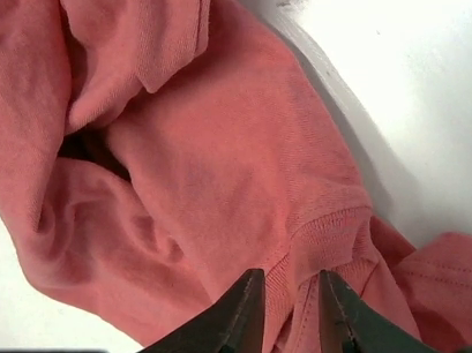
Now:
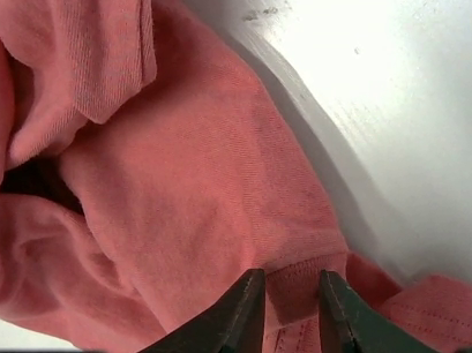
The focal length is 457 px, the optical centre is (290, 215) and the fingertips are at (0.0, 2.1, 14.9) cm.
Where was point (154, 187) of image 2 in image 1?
[193, 154]
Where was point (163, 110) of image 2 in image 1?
[204, 83]
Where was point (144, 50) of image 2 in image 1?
[201, 22]
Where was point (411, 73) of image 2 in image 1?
[426, 50]
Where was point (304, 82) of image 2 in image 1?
[330, 61]
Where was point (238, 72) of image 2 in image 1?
[275, 48]
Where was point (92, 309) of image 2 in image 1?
[129, 273]
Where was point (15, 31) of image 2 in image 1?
[85, 6]
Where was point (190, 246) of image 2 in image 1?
[228, 206]
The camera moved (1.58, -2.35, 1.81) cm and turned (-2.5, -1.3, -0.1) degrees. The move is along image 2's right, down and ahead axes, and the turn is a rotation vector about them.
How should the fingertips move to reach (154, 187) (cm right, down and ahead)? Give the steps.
Match in image 1: (193, 154)
Lens distortion: small
With the camera's turn undone = (193, 154) rotated by (2.5, 1.3, 0.1) degrees = (203, 134)
Parallax in y = 134 - 187 = -53 px
Pixels from centre = 134 - 215 = -81 px
Depth = (focal length * move down - pixels from centre * move ahead) / parallax = (457 * (-2.35) - (-81) * 1.81) / (-53) = (-1073.95 - (-146.61)) / (-53) = -927.34 / (-53) = 17.5 cm
Right of the camera = (x - centre x) * depth / focal length = (154 - 290) * 17.5 / 457 = -5.2 cm
Down from the camera = (y - centre y) * depth / focal length = (187 - 215) * 17.5 / 457 = -1.1 cm
Offset = (right, down, depth) - fingertips = (-5.2, -1.1, 17.5) - (0.0, 2.1, 14.9) = (-5.2, -3.2, 2.6) cm
If I closed now, would that point be between the fingertips? no
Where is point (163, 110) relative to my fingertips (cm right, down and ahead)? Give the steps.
Match in image 1: (204, 83)
Lens distortion: small
With the camera's turn undone = (204, 83) rotated by (2.5, 1.3, 0.1) degrees = (214, 62)
Parallax in x = 214 - 163 = 51 px
Pixels from centre = 214 - 290 = -76 px
Depth = (focal length * move right - pixels from centre * move ahead) / parallax = (457 * 1.58 - (-76) * 1.81) / 51 = (722.06 - (-137.56)) / 51 = 859.62 / 51 = 16.9 cm
Right of the camera = (x - centre x) * depth / focal length = (163 - 290) * 16.9 / 457 = -4.7 cm
Down from the camera = (y - centre y) * depth / focal length = (110 - 215) * 16.9 / 457 = -3.9 cm
Offset = (right, down, depth) - fingertips = (-4.7, -3.9, 16.9) - (0.0, 2.1, 14.9) = (-4.7, -6.0, 2.0) cm
If I closed now, would that point be between the fingertips? no
